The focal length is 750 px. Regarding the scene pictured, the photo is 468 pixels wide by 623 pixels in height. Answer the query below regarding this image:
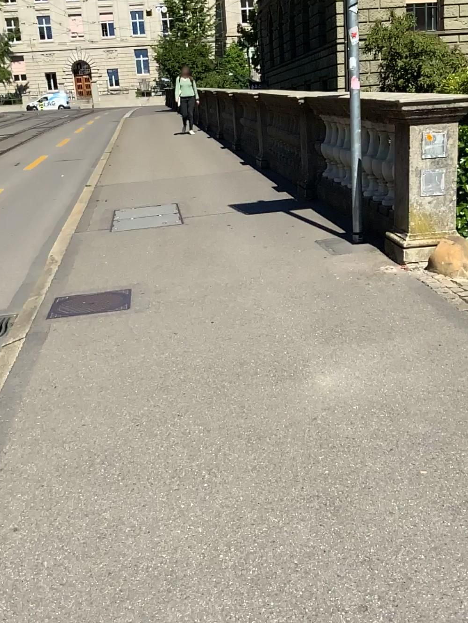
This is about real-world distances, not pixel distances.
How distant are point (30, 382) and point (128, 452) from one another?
3.29 feet

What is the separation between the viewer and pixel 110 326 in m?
4.32

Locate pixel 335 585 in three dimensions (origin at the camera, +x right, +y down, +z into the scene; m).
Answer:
(0.27, 0.74, 1.98)

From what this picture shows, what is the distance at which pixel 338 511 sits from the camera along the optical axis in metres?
2.31

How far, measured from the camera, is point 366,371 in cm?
335

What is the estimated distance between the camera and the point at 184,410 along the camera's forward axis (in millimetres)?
3144

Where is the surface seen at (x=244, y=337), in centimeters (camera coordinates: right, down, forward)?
(6, 14, 397)

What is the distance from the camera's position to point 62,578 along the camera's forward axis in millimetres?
2131

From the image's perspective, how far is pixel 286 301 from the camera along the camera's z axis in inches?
179

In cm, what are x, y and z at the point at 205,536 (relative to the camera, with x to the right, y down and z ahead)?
(-9, 68, 226)

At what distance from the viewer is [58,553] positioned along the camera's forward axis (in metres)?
2.25

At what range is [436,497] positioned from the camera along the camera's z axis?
2.33 m

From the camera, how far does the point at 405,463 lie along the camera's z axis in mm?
2549
